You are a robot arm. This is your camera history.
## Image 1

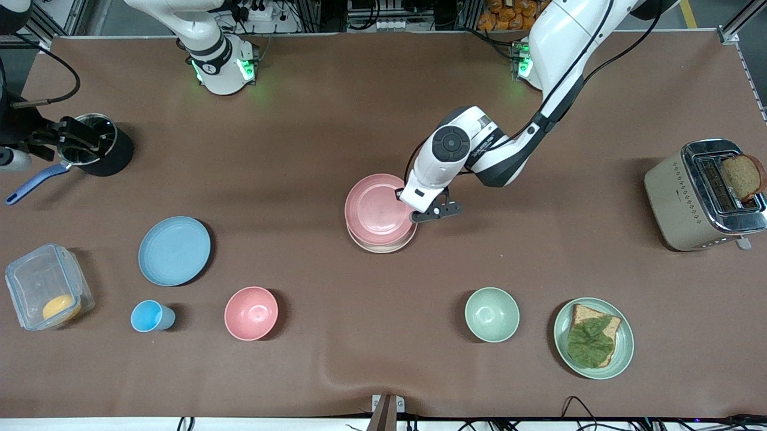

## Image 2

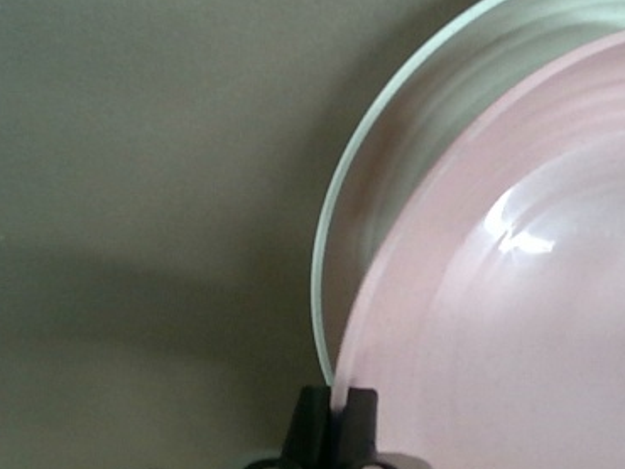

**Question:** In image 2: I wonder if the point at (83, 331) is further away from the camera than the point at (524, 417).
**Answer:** yes

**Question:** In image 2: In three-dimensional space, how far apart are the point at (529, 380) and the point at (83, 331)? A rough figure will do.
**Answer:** approx. 14 centimeters

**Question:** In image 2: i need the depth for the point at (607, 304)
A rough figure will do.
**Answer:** approx. 17 centimeters

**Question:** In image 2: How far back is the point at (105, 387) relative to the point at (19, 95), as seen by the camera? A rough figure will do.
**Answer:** approx. 3 centimeters

